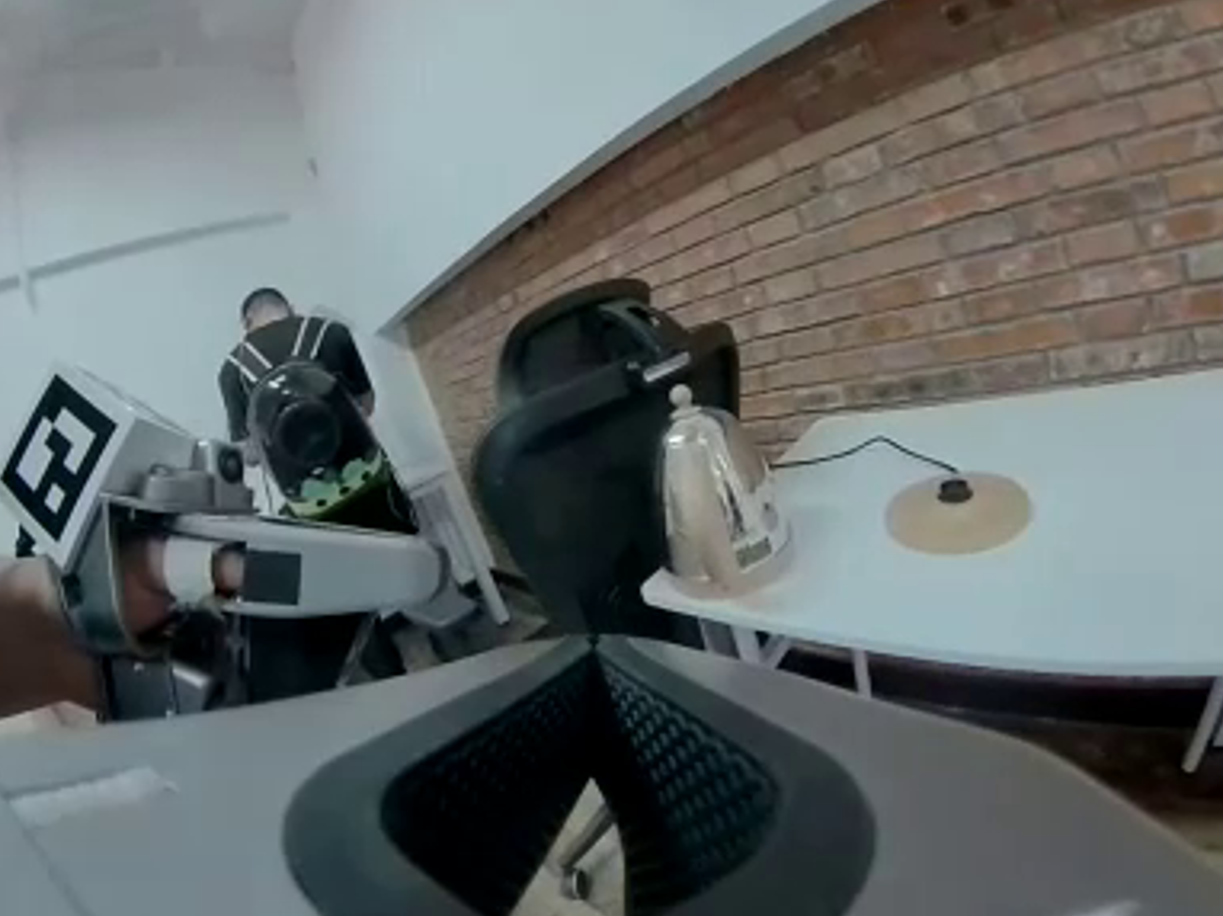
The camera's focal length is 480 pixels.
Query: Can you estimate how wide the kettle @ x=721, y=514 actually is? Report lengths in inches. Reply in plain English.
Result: The kettle @ x=721, y=514 has a width of 5.1 inches.
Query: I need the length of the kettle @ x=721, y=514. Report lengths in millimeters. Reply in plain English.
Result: Along its longest axis, the kettle @ x=721, y=514 measures 198 millimeters.
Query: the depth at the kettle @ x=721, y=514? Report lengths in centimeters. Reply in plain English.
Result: Looking through the camera, the kettle @ x=721, y=514 is about 49.2 centimeters away.
